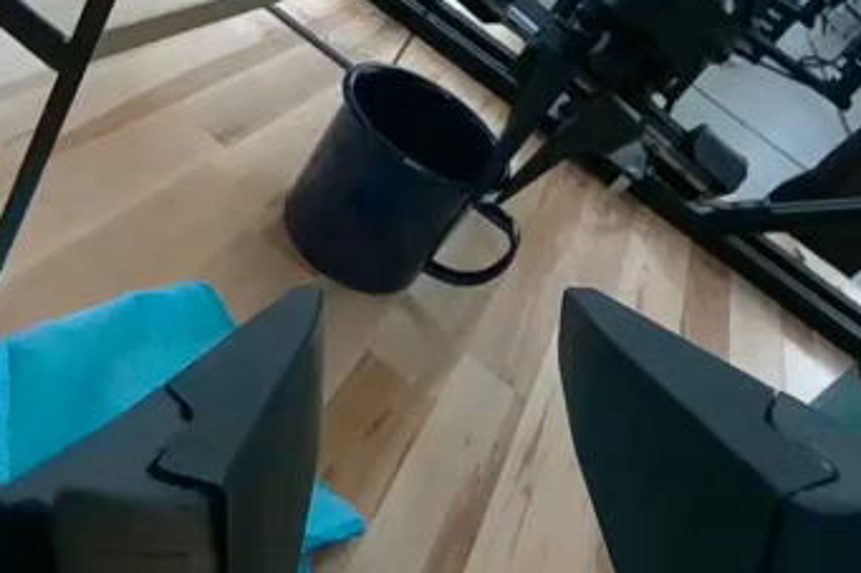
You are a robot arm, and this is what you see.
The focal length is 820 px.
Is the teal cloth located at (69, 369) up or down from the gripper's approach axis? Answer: down
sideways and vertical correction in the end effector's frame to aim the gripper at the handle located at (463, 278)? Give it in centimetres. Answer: right: 3.8 cm, then down: 16.5 cm
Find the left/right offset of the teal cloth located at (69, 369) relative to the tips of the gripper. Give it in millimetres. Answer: left: 125 mm
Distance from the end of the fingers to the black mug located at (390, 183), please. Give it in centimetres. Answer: about 28.5 cm
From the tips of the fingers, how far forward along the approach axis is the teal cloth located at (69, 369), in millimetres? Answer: about 161 mm
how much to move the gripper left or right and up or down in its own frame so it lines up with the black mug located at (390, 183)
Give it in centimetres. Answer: left: 0.7 cm, then down: 7.7 cm
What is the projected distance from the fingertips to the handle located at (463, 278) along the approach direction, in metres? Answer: about 0.349 m
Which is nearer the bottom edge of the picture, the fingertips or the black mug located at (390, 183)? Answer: the fingertips
